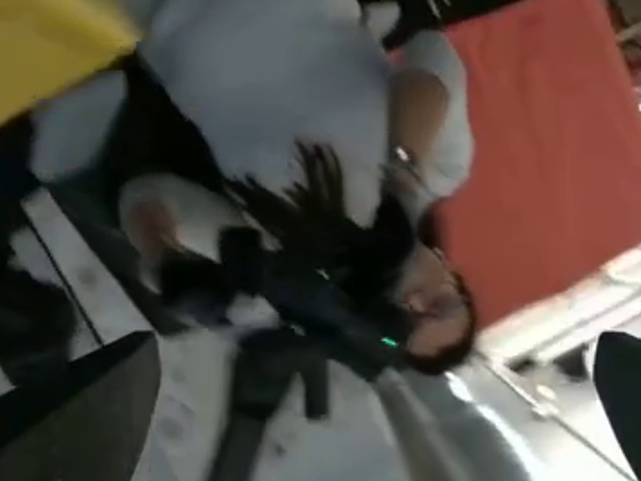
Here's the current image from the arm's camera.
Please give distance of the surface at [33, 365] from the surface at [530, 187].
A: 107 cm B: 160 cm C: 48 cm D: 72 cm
B
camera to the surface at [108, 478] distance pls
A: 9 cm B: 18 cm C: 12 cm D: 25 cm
A
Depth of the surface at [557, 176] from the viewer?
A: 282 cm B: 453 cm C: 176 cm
C
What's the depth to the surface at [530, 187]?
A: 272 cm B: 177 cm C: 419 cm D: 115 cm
B
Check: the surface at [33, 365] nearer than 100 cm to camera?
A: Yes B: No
A
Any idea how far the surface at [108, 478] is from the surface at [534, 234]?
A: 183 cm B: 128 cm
A
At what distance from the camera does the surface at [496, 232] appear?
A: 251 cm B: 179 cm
B
